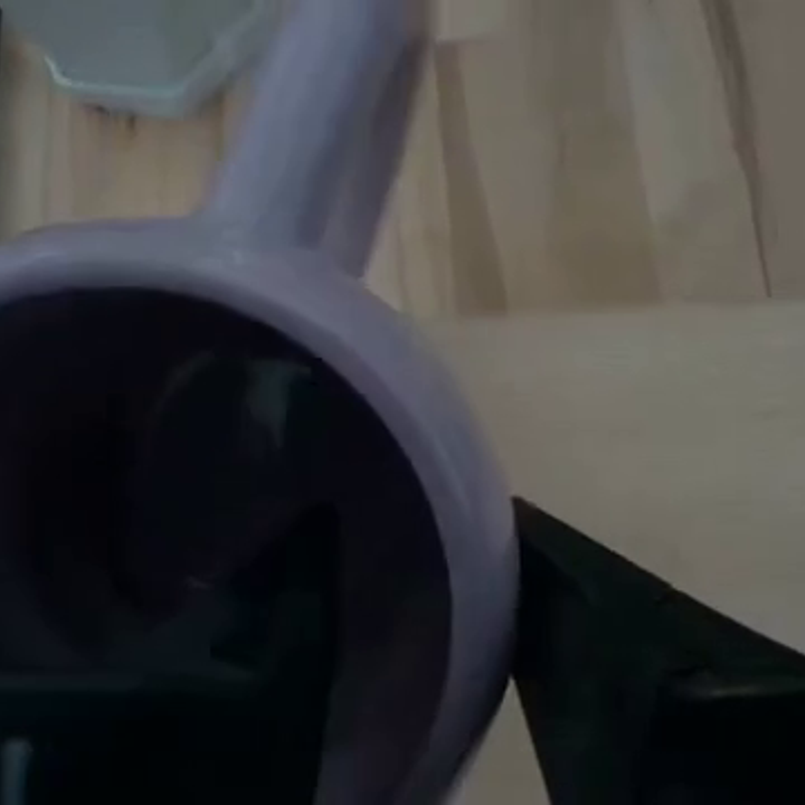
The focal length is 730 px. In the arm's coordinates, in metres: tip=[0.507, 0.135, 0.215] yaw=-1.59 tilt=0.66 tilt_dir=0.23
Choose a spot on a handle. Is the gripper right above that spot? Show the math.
Handle: pixel (305, 177)
Where the gripper would land: (429, 536)
Error right in the picture ~ -0.014 m
Error up in the picture ~ 0.048 m
Picture right, in the arm's axes = (cos(yaw), sin(yaw)) = (cos(-1.59), sin(-1.59)) = (-0.019, -1.000)
Picture up, in the arm's axes = (-sin(yaw), cos(yaw)) = (1.000, -0.019)
Move = error right * picture right + error up * picture up = -0.014 * (-0.019, -1.000) + 0.048 * (1.000, -0.019) = (0.048, 0.013) m
New position = tip + move = (0.507, 0.135) + (0.048, 0.013) = (0.555, 0.148) m
Distance to move = sqrt(0.048**2 + 0.013**2) = 0.050 m
Lined up (within 0.02 m)? 0.050 >= 0.02, so no
